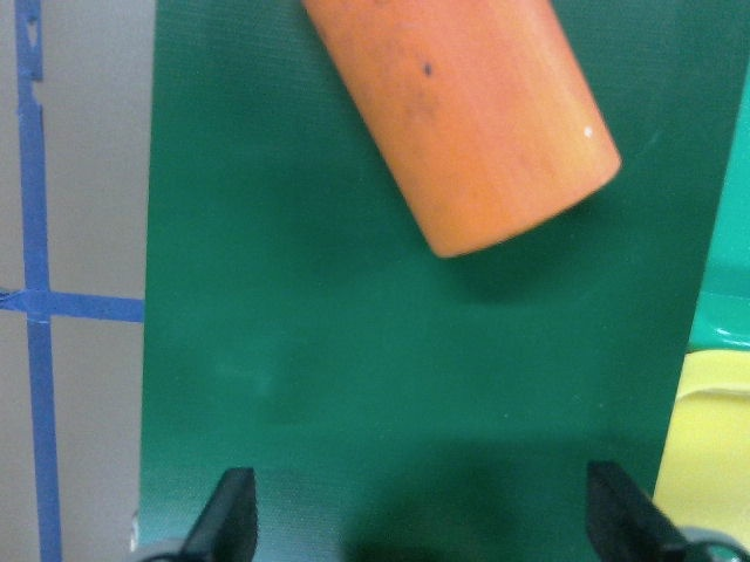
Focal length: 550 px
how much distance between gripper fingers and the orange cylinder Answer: Roughly 0.106 m
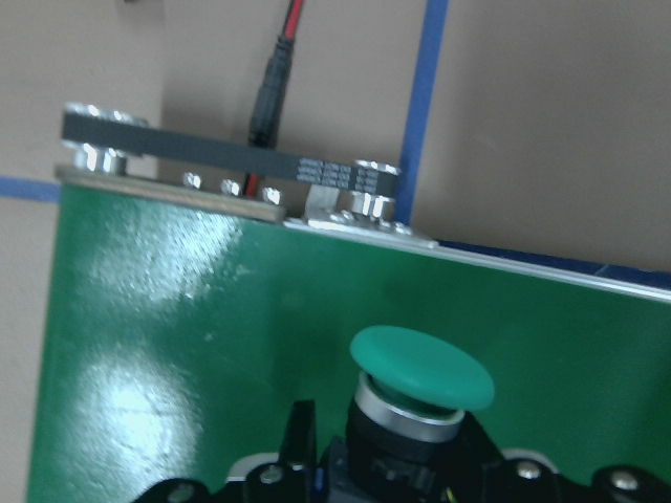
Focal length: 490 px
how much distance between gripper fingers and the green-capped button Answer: Roughly 0.039 m
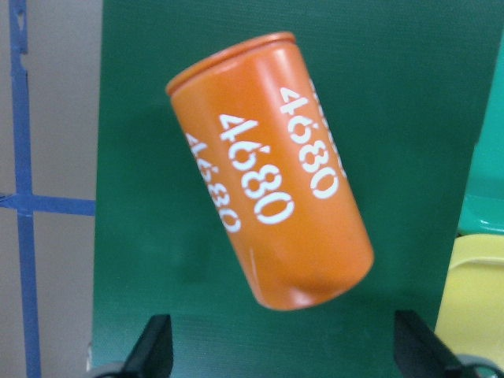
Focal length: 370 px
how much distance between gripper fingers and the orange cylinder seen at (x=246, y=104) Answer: Roughly 0.098 m
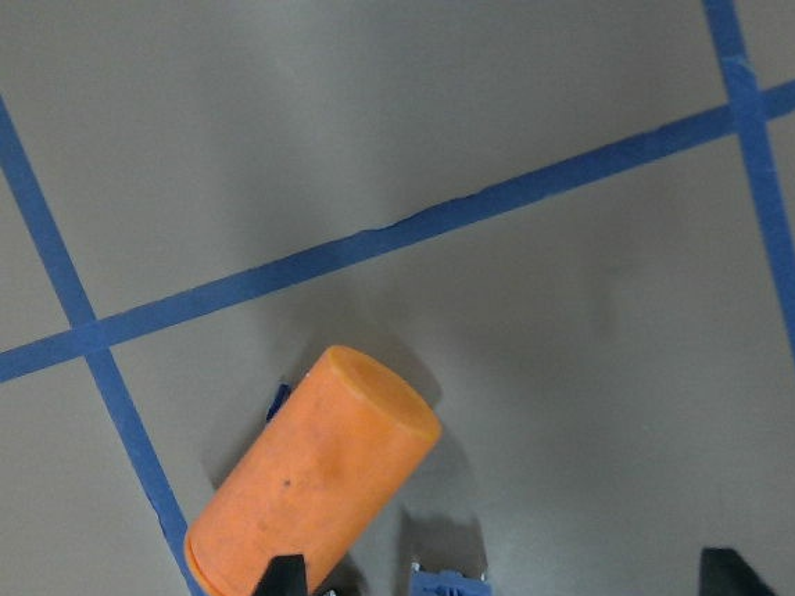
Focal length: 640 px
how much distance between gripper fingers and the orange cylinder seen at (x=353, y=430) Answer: Roughly 0.053 m
